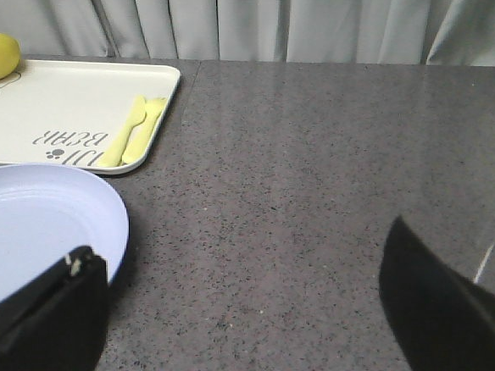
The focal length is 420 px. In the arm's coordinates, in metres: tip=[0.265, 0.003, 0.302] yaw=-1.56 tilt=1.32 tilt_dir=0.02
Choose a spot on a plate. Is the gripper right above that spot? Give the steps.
Plate: at (32, 235)
Going straight down, the gripper lands: below the image
Offset right in the image ≈ -0.194 m
Offset up in the image ≈ 0.198 m
Image right, in the arm's axes = (cos(yaw), sin(yaw)) = (cos(-1.56), sin(-1.56)) = (0.011, -1.000)
Image up, in the arm's axes = (-sin(yaw), cos(yaw)) = (1.000, 0.011)
Move = offset right × image right + offset up × image up = -0.194 × (0.011, -1.000) + 0.198 × (1.000, 0.011) = (0.196, 0.196) m
New position = tip + move = (0.265, 0.003) + (0.196, 0.196) = (0.461, 0.199) m
Length of the move = √(0.196² + 0.196²) = 0.277 m
Lined up (within 0.02 m)? 0.277 ≥ 0.02, so no
